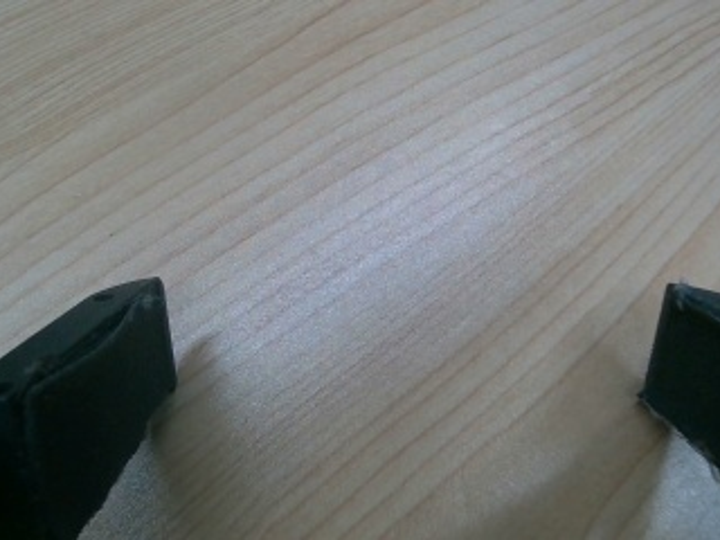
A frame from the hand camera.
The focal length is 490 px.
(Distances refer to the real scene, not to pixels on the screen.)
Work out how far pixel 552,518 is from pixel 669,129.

10.3 centimeters

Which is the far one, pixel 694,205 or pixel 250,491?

Pixel 694,205

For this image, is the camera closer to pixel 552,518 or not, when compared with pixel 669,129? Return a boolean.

True

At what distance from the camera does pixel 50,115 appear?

12.8 centimeters

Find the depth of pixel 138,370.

7.5 centimeters

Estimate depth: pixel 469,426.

9.9 centimeters

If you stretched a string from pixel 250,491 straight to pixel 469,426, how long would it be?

4.5 centimeters

